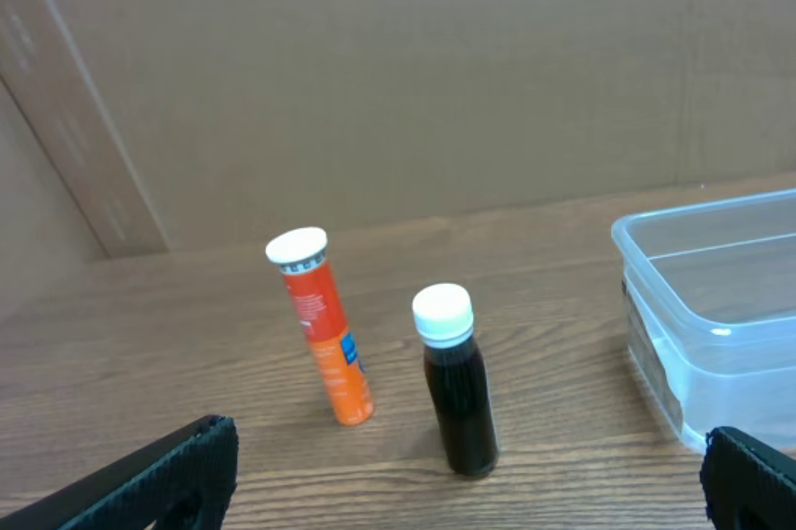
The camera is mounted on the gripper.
(1) If the container at pixel (786, 283) were dragged vertically to the bottom of the photo, would the bottom-left quarter contain it? Answer in JSON.
Solution: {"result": "no"}
(2) If the camera panned right, would the container at pixel (786, 283)'s distance from the centre of the view grow? Answer in JSON.
Solution: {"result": "no"}
